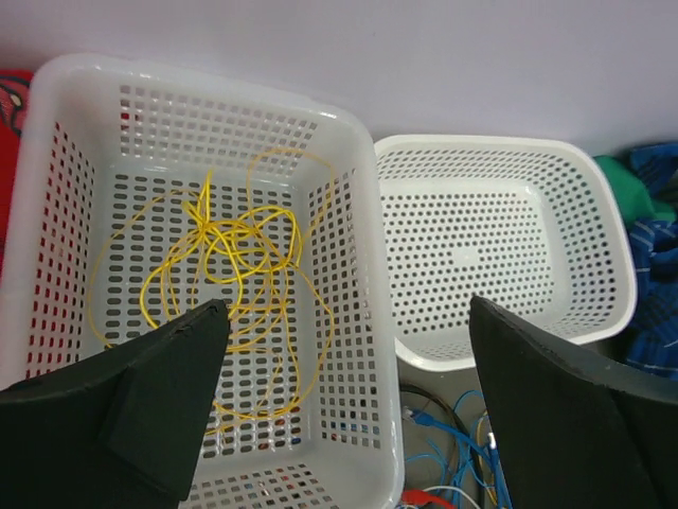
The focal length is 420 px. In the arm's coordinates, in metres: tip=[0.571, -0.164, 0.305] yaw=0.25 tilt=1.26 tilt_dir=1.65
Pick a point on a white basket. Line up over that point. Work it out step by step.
White basket: at (121, 133)
Spot straight below the gripper: (215, 365)
Offset right in the picture ~ -0.106 m
Offset up in the picture ~ 0.183 m
Picture right, in the arm's axes = (cos(yaw), sin(yaw)) = (cos(0.25), sin(0.25)) = (0.969, 0.247)
Picture up, in the arm's axes = (-sin(yaw), cos(yaw)) = (-0.247, 0.969)
Move = offset right * picture right + offset up * picture up = -0.106 * (0.969, 0.247) + 0.183 * (-0.247, 0.969) = (-0.148, 0.151) m
Goal = tip + move = (0.571, -0.164) + (-0.148, 0.151) = (0.423, -0.013) m
Length of the move = sqrt((-0.148)**2 + 0.151**2) = 0.211 m
Already lined up (within 0.02 m)? 0.211 >= 0.02, so no
